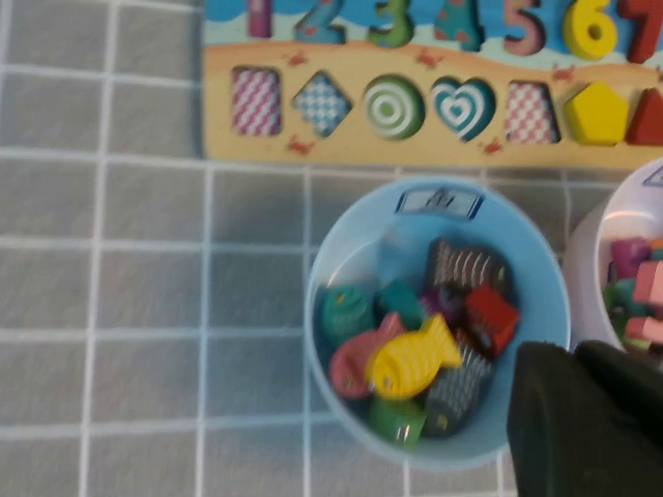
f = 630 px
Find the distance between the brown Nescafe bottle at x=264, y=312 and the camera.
not found

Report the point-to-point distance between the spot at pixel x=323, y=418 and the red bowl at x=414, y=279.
no red bowl visible

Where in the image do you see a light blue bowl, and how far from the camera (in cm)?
x=342, y=250, 29.9 cm

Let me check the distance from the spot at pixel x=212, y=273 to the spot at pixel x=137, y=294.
approx. 3.7 cm

